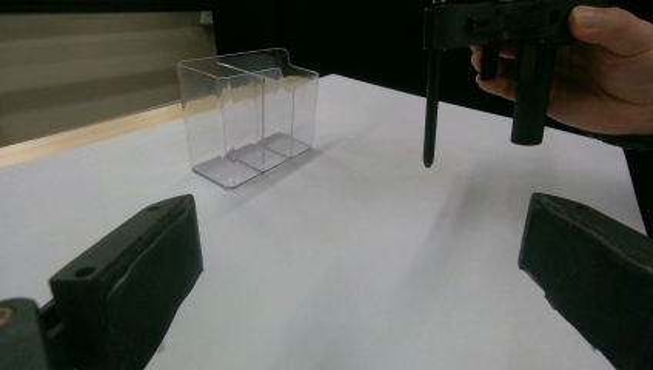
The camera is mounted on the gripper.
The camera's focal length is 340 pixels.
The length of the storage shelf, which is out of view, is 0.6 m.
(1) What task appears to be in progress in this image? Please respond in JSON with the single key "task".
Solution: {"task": "holding a black device with a downward-pointing rod above a white surface"}
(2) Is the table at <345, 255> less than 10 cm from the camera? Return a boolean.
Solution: false
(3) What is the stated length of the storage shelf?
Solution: The stated length of the storage shelf is 0.6 m.
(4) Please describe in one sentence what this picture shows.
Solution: The picture shows a white tabletop bearing a clear divided container, with a hand holding a black device at the upper right and dark gripper jaws at the left and right edges.
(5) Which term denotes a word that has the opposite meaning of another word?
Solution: An antonym
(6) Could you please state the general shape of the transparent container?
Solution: The transparent container is roughly rectangular and box-shaped.
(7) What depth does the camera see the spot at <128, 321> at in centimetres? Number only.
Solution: 6.0
